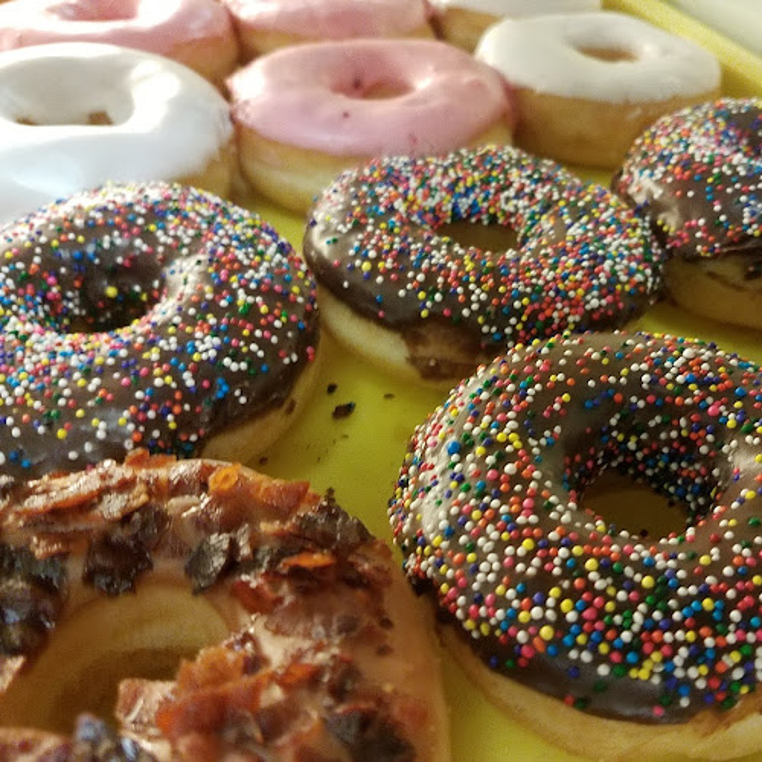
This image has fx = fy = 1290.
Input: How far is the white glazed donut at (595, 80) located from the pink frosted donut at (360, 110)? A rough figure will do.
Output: They're about 8 centimetres apart.
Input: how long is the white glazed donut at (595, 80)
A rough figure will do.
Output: I'd put the white glazed donut at (595, 80) at 8 centimetres.
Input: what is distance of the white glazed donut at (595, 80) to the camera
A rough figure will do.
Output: About 42 centimetres from the camera.
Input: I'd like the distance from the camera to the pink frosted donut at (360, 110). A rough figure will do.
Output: Depth: 40 centimetres.
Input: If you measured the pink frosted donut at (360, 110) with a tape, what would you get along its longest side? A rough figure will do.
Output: My estimate is 8 centimetres.
